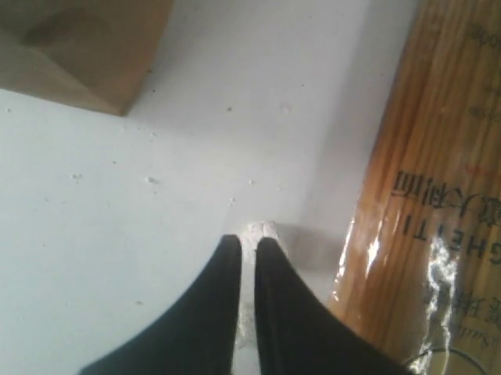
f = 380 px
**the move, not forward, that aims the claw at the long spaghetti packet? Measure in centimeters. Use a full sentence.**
You point straight at the long spaghetti packet after moving 5.7 cm right and 1.4 cm down.

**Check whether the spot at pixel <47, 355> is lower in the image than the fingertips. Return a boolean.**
True.

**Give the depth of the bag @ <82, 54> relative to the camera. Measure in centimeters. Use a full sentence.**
Along the camera's viewing axis, the bag @ <82, 54> is 12.1 cm out.

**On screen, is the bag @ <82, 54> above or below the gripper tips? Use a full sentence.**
The bag @ <82, 54> appears above the gripper tips in the image.

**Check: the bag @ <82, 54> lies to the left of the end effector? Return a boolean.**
true

